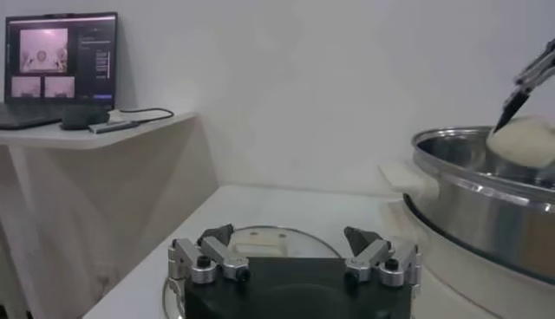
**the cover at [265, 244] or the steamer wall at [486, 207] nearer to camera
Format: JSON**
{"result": "steamer wall"}

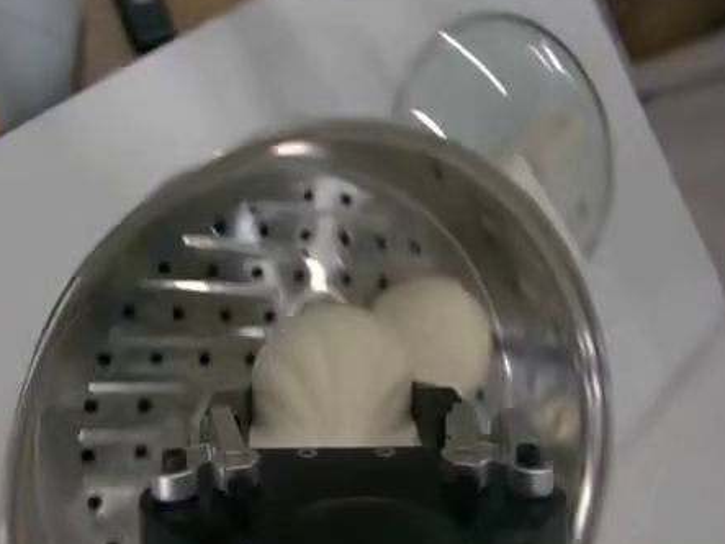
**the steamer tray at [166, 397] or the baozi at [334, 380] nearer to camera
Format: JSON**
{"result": "baozi"}

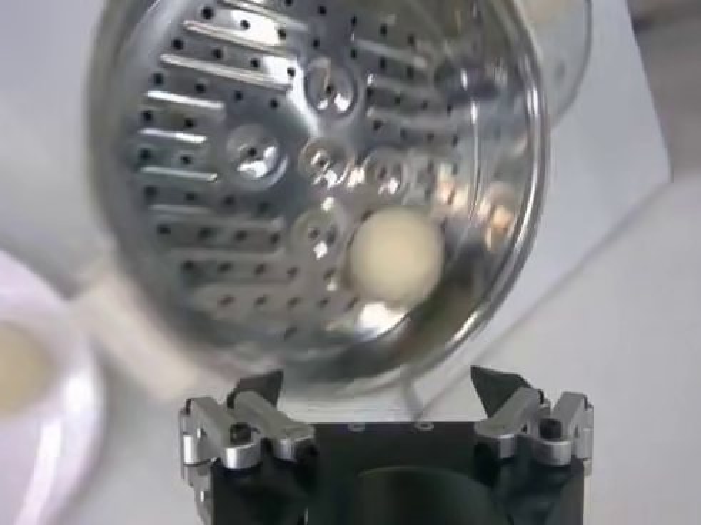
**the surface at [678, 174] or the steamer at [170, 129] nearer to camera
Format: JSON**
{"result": "steamer at [170, 129]"}

